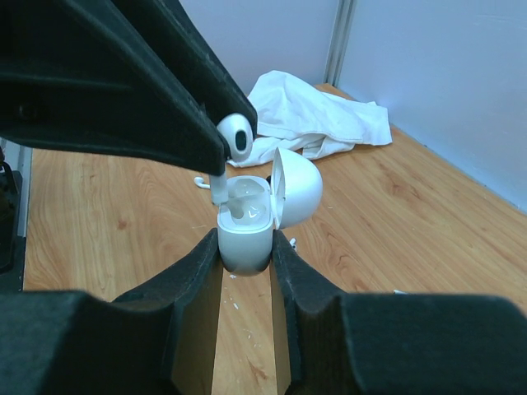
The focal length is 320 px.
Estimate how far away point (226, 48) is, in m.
0.729
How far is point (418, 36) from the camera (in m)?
0.645
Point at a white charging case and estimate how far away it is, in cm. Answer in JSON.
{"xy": [286, 203], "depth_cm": 10.8}
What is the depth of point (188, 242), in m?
0.424
